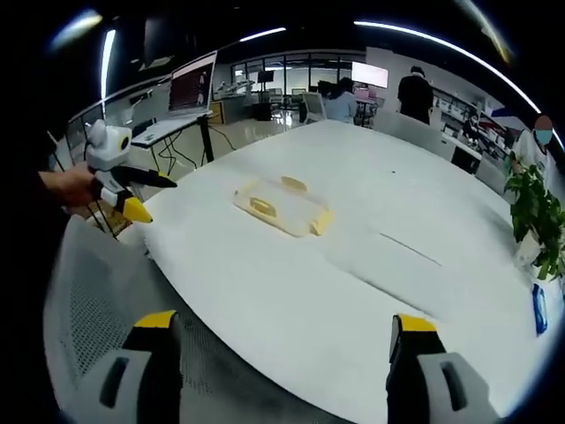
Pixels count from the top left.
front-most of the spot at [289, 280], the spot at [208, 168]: the spot at [289, 280]
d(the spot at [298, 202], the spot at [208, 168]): 323 millimetres
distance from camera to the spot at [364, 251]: 278 millimetres
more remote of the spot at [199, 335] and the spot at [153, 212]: the spot at [153, 212]
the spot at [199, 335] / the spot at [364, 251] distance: 271 millimetres
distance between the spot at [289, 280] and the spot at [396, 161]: 615 millimetres
